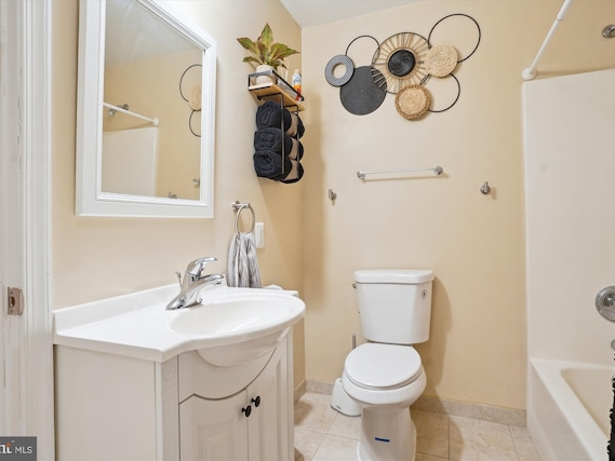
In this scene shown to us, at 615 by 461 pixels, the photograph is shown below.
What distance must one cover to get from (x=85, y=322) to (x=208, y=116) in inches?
34.1

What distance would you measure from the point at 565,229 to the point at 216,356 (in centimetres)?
178

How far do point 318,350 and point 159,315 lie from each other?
4.73 feet

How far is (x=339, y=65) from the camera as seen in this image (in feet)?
7.14

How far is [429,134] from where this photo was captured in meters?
2.00

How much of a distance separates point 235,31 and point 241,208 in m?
0.83

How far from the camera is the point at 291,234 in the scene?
2.13m

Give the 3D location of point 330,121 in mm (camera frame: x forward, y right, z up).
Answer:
(2209, 145, 696)

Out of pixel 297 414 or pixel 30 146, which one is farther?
pixel 297 414

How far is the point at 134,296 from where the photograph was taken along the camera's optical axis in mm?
1053

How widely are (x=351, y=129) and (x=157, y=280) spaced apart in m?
1.50

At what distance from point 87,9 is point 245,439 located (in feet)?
4.19

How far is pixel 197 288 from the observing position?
112 cm

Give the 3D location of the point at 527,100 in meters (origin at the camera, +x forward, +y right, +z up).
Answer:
(1.80, 1.15, 0.67)

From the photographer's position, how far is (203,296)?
4.14 feet

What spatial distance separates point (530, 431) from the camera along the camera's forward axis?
5.87ft

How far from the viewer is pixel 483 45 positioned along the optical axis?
1.90 m

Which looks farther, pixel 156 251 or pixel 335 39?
pixel 335 39

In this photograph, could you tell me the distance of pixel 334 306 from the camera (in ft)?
7.27

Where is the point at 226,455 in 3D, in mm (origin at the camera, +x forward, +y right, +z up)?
(940, -219, -609)

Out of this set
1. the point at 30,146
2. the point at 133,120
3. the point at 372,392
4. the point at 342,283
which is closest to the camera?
the point at 30,146

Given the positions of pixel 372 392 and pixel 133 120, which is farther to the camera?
pixel 372 392

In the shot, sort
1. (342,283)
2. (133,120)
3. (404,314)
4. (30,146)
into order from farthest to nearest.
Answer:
(342,283), (404,314), (133,120), (30,146)
